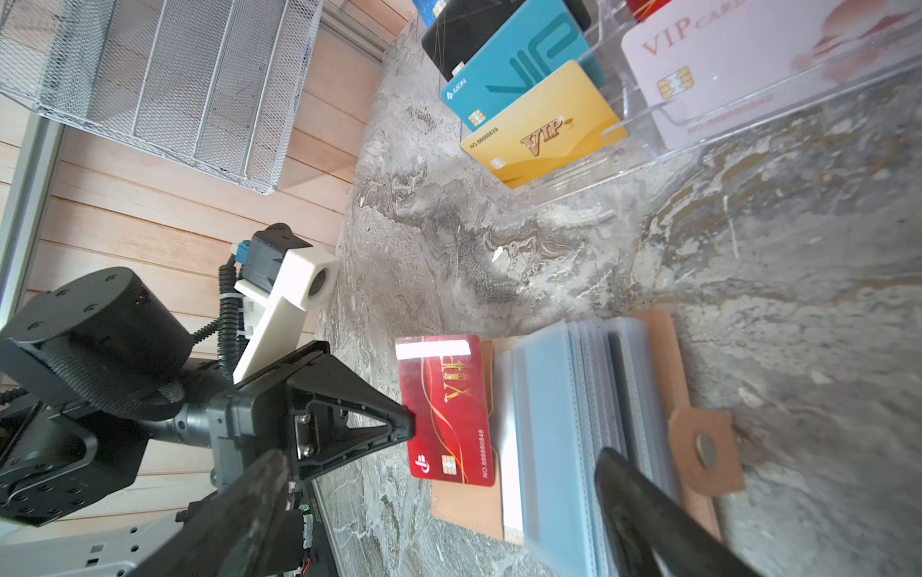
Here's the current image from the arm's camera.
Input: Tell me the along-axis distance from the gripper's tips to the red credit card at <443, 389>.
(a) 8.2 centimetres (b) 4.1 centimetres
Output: a
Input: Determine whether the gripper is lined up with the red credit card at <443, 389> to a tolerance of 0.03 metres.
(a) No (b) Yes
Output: a
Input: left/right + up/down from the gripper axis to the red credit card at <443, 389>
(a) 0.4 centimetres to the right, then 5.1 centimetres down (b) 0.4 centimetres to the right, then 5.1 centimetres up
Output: a
